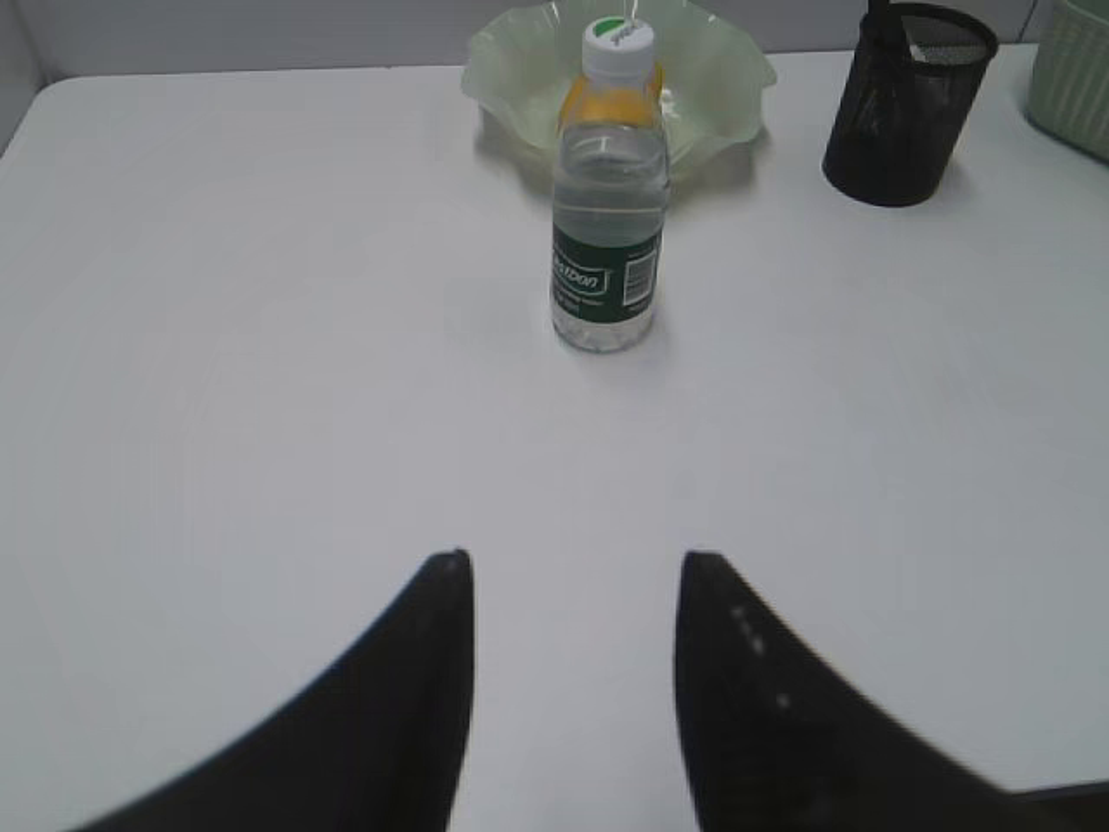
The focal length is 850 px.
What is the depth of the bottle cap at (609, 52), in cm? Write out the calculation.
Actual size ≈ 3.0 cm
Endpoints: (583, 52), (652, 52)
Size in the image = 652 - 583 = 69 px
Depth = focal length · actual size / size in the image = 850 · 3.0 / 69 = 37.0 cm
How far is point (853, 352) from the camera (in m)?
0.48
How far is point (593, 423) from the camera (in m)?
0.45
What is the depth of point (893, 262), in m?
0.54
